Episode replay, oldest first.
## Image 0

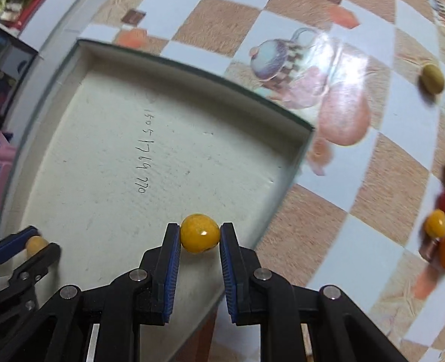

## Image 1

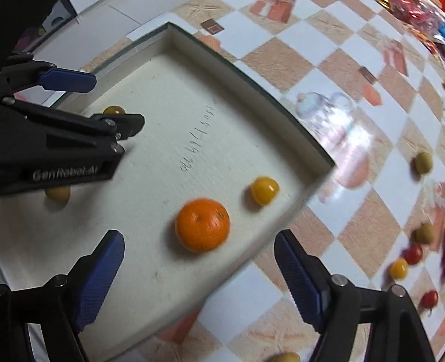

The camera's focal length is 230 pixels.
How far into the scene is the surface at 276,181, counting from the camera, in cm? roughly 19.8 cm
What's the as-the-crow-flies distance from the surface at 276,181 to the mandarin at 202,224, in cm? roughly 7.8 cm
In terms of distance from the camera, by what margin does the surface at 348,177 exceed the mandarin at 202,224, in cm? roughly 4.9 cm
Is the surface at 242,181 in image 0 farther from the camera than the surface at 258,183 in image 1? no
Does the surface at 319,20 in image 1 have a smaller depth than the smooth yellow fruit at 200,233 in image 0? no
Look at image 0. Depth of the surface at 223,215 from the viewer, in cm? roughly 15.4 cm
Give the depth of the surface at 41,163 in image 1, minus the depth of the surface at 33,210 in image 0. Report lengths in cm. -11.2 cm
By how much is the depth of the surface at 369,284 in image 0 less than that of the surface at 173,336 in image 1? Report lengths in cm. 3.0 cm
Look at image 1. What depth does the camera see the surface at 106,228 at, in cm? roughly 17.9 cm
